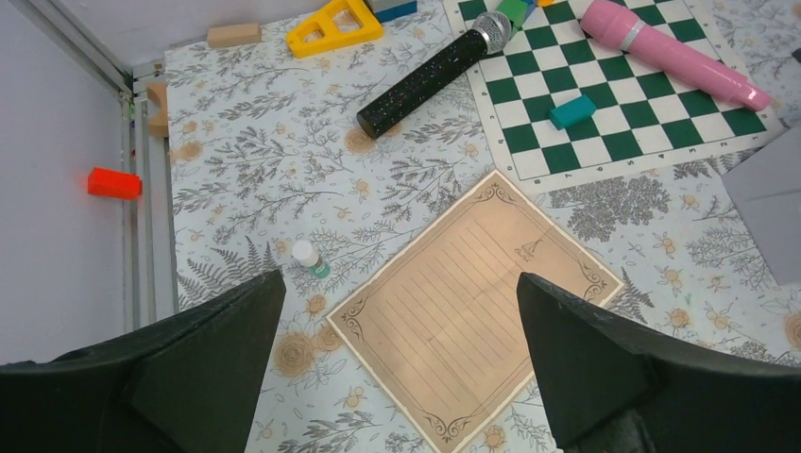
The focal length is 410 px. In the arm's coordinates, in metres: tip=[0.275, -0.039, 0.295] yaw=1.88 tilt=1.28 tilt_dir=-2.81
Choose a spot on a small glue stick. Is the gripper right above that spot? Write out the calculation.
Small glue stick: pixel (304, 250)
Going straight down, the gripper lands at: (421, 359)
Gap right in the image ≈ -0.103 m
Gap up in the image ≈ 0.088 m
Image right, in the arm's axes = (cos(yaw), sin(yaw)) = (cos(1.88), sin(1.88)) = (-0.304, 0.953)
Image up, in the arm's axes = (-sin(yaw), cos(yaw)) = (-0.953, -0.304)
Move = gap right · image right + gap up · image up = -0.103 · (-0.304, 0.953) + 0.088 · (-0.953, -0.304) = (-0.053, -0.125) m
New position = tip + move = (0.275, -0.039) + (-0.053, -0.125) = (0.222, -0.164) m
Length of the move = √((-0.053)² + (-0.125)²) = 0.136 m
Lined up (within 0.02 m)? 0.136 ≥ 0.02, so no
